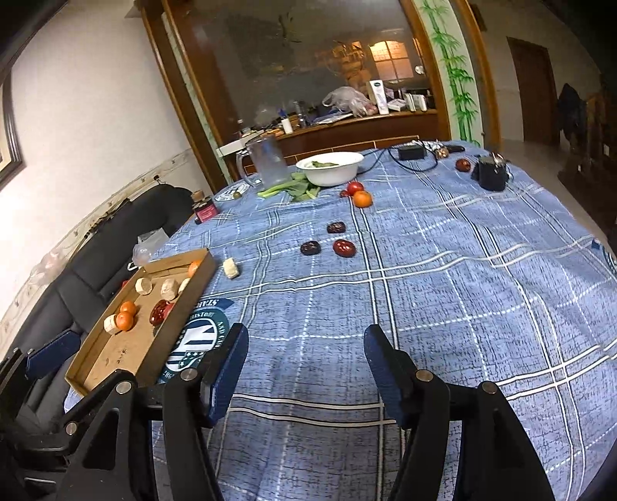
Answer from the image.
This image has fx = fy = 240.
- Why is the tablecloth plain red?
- The tablecloth isn't plain red; it is blue with white lines and patterns.
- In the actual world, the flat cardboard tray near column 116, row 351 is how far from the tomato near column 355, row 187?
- Roughly 51.5 centimetres in a straight line.
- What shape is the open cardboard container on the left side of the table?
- Rectangular
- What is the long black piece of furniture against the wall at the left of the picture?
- A black sofa
